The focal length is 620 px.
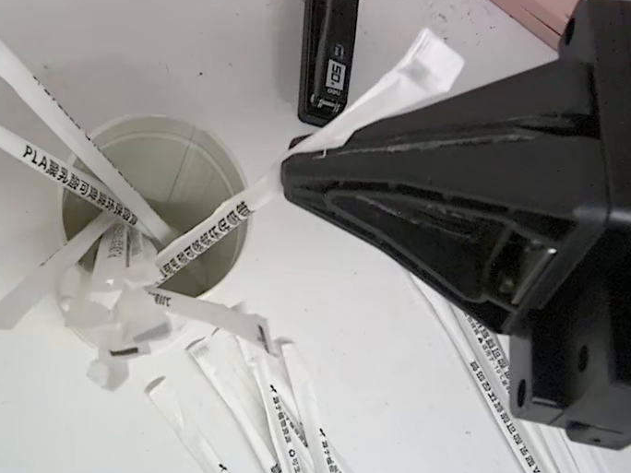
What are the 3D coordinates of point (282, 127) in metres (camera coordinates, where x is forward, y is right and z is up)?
(0.469, -0.027, 0.078)

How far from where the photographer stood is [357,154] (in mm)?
170

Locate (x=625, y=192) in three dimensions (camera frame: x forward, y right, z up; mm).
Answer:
(146, 69, 10)

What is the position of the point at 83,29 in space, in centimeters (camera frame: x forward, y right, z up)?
(43.3, -17.0, 14.1)

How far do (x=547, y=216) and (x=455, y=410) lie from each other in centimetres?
31.9

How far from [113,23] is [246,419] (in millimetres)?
282

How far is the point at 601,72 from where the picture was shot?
0.16 metres

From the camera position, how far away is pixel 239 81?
46.7 centimetres

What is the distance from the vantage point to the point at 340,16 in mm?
466

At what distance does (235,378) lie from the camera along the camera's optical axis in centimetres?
39.1

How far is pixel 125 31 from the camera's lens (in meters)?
0.45

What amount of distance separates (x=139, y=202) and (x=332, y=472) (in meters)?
0.20

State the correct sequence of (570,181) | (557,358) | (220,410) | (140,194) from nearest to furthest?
1. (570,181)
2. (557,358)
3. (140,194)
4. (220,410)

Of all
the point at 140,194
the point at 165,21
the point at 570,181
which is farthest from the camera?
the point at 165,21

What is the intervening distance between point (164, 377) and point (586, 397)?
26.7 centimetres

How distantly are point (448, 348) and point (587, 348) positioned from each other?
300mm

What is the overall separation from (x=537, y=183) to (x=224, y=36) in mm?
374

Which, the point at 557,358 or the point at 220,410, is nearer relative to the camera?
the point at 557,358

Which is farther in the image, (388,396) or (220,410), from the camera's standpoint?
(388,396)

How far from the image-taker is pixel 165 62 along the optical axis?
44.9 centimetres

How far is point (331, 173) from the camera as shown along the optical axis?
171 millimetres

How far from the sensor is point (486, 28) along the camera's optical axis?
591 millimetres

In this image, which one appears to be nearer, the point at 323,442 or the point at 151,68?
the point at 323,442
